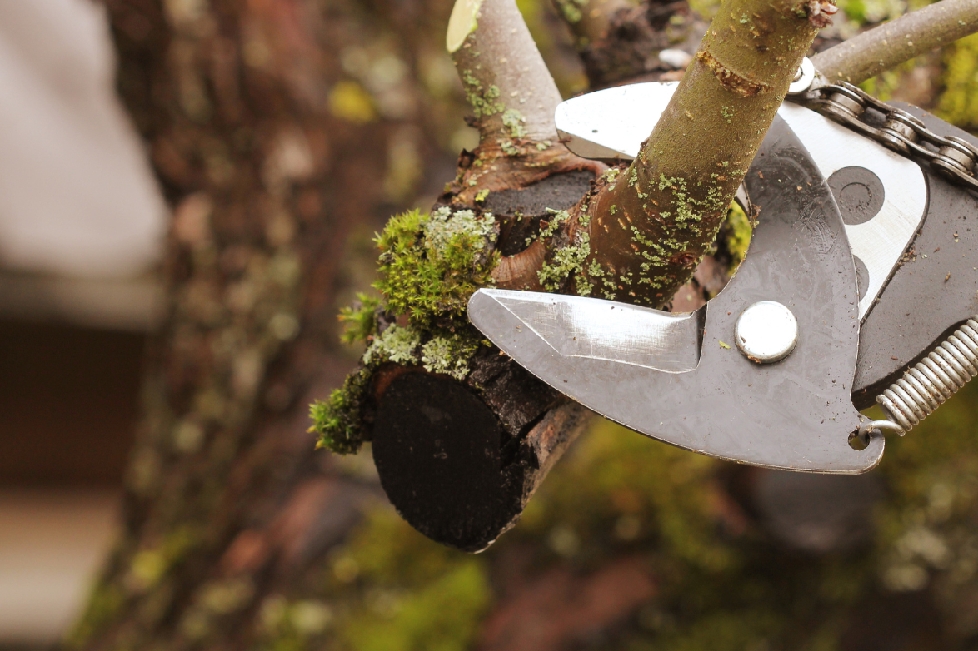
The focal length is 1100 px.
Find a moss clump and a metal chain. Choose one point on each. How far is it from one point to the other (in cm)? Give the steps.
Moss clump: at (412, 310), depth ≈ 20.7 cm
Metal chain: at (968, 163), depth ≈ 20.7 cm
Gap across the image ≈ 10.9 cm
Depth gap = 20.7 − 20.7 = 0.0 cm
Distance = √(gap across the image² + depth gap²) = √(10.9² + 0.0²) = 10.9 cm
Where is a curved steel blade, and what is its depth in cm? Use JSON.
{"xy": [717, 375], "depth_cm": 19.0}
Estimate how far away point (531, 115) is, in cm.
23.4
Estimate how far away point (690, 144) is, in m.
0.181
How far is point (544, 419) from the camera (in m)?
0.211
